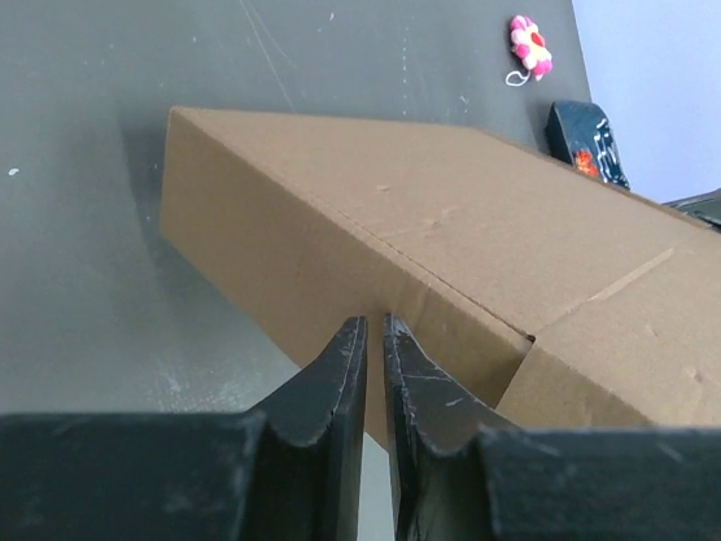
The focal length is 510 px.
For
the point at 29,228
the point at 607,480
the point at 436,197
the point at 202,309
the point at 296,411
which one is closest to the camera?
the point at 607,480

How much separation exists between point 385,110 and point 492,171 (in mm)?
155

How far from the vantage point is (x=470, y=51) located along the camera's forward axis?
484 millimetres

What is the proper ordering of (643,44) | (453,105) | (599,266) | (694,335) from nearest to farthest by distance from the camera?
(694,335) < (599,266) < (453,105) < (643,44)

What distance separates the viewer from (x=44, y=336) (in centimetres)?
22.3

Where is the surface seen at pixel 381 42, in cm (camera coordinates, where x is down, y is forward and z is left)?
(-18.1, 39.6, -1.7)

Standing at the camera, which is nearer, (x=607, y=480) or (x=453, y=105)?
(x=607, y=480)

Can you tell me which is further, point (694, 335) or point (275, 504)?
point (694, 335)

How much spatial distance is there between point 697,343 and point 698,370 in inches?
0.71

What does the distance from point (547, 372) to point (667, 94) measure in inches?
28.13

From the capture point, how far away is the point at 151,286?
25.7cm

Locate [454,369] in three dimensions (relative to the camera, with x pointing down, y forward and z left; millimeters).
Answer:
(27, 139, -26)

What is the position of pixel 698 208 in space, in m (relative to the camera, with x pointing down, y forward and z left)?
(-0.041, 0.326, -0.223)

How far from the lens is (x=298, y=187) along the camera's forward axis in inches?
6.84

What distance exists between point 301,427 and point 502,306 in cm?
8.3

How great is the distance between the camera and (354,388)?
0.328ft

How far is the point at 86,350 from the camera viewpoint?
0.234 metres

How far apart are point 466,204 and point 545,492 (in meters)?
0.179

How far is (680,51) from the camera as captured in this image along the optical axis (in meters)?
0.650

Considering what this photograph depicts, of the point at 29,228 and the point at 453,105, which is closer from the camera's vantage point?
the point at 29,228

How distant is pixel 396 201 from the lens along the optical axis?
18.6cm

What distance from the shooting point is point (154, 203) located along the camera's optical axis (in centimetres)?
26.2

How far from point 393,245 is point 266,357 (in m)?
0.171
